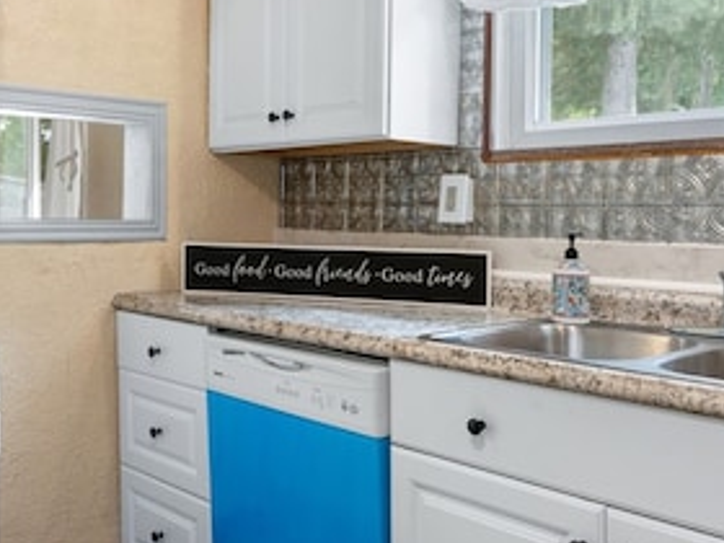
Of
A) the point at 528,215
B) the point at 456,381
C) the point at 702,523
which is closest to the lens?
the point at 702,523

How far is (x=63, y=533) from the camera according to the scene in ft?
7.55

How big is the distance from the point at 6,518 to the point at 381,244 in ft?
4.21

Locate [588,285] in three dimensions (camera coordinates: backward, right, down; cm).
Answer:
(-197, 50, 3)

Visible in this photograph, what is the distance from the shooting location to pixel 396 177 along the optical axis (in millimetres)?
2513

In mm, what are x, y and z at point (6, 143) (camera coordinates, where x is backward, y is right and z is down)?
(-2139, -946, -340)

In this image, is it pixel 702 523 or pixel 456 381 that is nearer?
pixel 702 523

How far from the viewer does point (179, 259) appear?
2550 mm

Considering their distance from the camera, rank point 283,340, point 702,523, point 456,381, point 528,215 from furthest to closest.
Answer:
point 528,215
point 283,340
point 456,381
point 702,523

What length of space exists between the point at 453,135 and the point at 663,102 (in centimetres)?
53

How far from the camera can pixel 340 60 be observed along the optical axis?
2183 millimetres

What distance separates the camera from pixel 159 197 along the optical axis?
248cm

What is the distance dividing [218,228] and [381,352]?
45.1 inches

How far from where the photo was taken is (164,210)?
2498mm

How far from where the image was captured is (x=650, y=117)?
2.04 meters

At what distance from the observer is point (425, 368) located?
63.1 inches

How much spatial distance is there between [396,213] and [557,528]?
125 centimetres

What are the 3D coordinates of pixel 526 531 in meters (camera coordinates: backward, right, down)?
(-1.48, 0.27, 0.43)

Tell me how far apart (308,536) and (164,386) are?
0.61 metres

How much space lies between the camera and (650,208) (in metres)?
2.00

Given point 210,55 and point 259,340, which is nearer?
point 259,340

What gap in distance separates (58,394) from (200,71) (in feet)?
3.49

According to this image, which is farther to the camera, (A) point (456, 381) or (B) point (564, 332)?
(B) point (564, 332)
